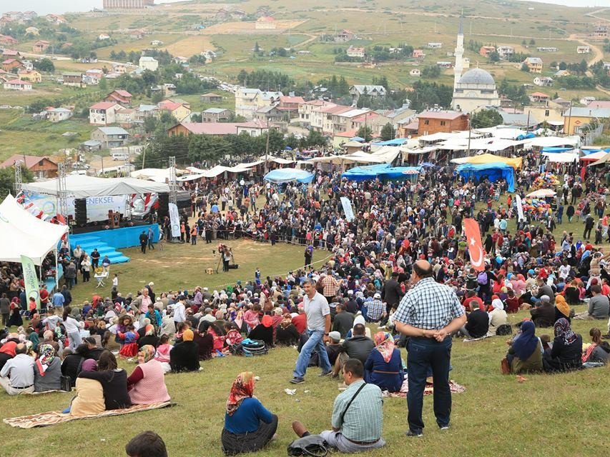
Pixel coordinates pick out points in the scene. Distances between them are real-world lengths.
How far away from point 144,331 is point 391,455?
6833 mm

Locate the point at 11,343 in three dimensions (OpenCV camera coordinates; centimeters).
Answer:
(-432, 169, 1059)

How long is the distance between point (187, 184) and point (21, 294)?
24.6m

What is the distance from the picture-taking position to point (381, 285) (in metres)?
17.2

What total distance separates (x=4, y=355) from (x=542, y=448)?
7.73 meters

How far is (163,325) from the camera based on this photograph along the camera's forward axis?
12.8 metres

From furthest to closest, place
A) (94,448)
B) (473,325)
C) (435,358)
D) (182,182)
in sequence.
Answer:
1. (182,182)
2. (473,325)
3. (94,448)
4. (435,358)

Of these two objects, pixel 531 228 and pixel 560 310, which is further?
pixel 531 228

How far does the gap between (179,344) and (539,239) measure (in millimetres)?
14159

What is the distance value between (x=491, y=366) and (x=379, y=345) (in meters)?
1.80

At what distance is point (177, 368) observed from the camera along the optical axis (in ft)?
33.8

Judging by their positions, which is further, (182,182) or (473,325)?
(182,182)

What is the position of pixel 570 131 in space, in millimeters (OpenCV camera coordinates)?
(28524, -10419, 76370)

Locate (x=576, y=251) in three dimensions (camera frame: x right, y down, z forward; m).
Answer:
(7.33, 0.63, 19.15)

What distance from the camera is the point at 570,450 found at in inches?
223

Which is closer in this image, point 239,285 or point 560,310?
point 560,310

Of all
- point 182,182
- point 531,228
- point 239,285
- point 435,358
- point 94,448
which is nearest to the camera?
point 435,358

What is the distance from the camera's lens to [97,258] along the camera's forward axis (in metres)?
23.2

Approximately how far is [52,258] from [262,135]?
52333 mm

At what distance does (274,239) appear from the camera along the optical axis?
28.2 metres

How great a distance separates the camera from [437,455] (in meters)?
5.67

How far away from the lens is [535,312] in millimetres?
11521

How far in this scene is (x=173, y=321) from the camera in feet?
42.4
